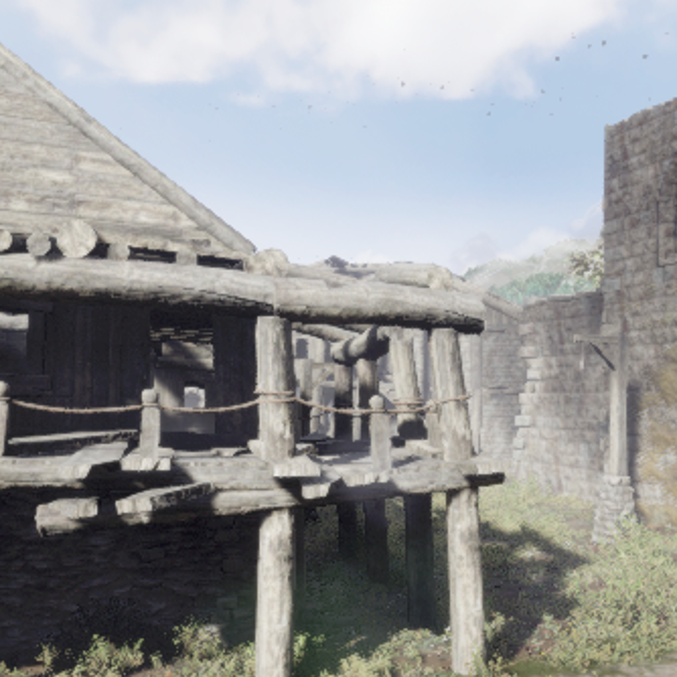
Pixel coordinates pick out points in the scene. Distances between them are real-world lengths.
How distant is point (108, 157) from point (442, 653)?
8894 millimetres

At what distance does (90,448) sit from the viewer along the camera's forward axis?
8.04 m

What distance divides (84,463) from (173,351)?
17.0m

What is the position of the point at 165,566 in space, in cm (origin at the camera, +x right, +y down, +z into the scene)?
(-241, 325, 940)

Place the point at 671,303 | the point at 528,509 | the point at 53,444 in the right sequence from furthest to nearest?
the point at 528,509
the point at 671,303
the point at 53,444

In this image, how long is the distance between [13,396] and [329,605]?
237 inches

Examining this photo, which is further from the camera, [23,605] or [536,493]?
[536,493]

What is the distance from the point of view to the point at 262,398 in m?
8.03

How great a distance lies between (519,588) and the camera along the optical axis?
12.3 m

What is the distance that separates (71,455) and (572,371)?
1697 cm

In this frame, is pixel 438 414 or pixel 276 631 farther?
pixel 438 414

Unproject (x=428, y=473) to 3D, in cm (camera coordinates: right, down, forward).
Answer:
(118, 173, 815)

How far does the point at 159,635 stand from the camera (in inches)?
365

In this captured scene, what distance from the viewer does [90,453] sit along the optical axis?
7.69 metres

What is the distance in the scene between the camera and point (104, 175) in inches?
406

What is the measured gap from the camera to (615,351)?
52.0 ft

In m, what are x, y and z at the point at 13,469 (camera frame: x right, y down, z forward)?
(-3.36, 1.38, 7.13)

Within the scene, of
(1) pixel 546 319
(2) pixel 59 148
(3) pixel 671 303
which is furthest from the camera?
(1) pixel 546 319

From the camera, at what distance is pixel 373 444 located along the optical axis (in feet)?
26.8

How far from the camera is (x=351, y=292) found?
27.8 ft

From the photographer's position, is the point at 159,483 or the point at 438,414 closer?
the point at 159,483

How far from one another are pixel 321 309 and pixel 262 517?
2.65 m

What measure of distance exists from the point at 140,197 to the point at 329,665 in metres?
7.33
